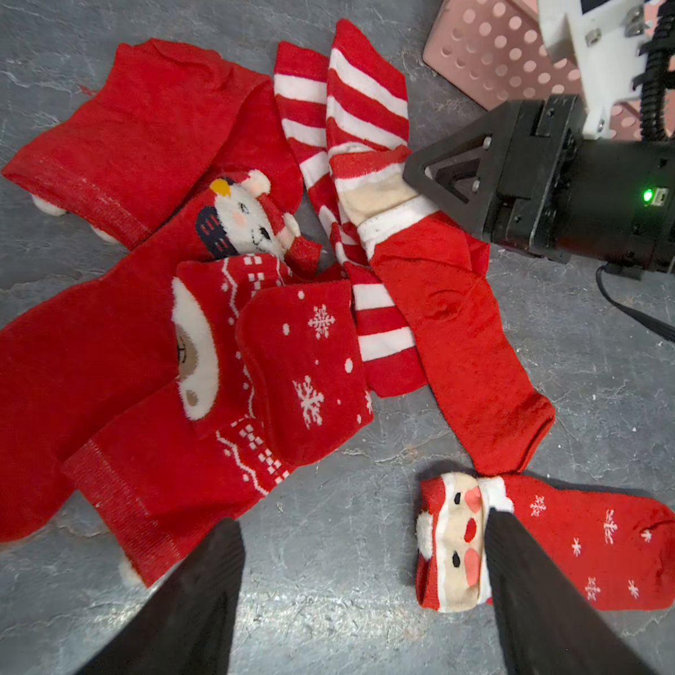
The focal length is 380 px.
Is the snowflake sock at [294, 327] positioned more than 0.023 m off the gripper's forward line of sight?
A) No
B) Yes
B) Yes
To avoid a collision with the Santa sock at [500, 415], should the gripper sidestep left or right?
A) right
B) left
B) left
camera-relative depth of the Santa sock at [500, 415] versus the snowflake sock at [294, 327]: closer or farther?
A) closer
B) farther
B) farther
